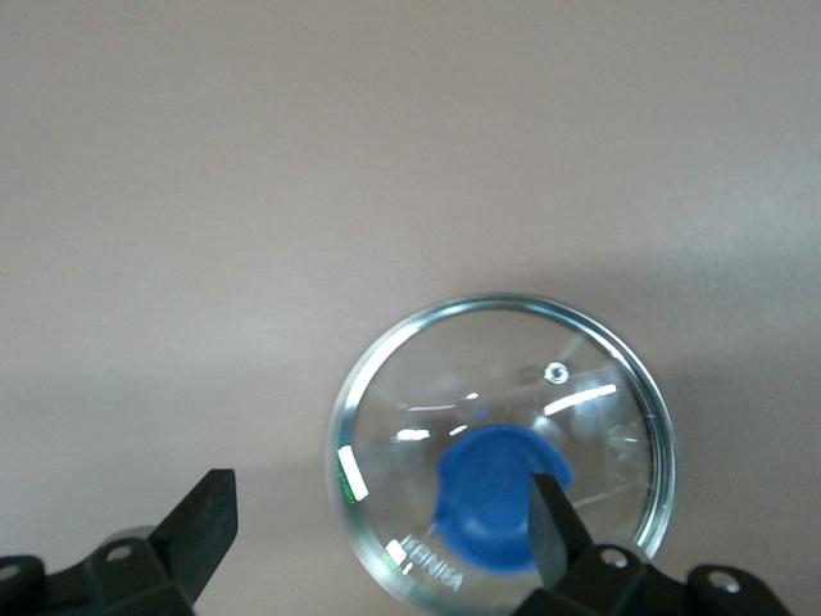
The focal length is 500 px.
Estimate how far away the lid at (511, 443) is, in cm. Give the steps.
Physical size ≈ 17.0 cm
Edges: (341, 512), (654, 386)
Apparent size = sqrt((654 - 341)^2 + (512 - 386)^2) = 337 px
Depth = focal length * physical size / apparent size = 500 * 17.0 / 337 = 25.2 cm
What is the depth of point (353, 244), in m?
0.26
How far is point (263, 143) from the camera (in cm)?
26.9
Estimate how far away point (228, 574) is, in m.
0.27
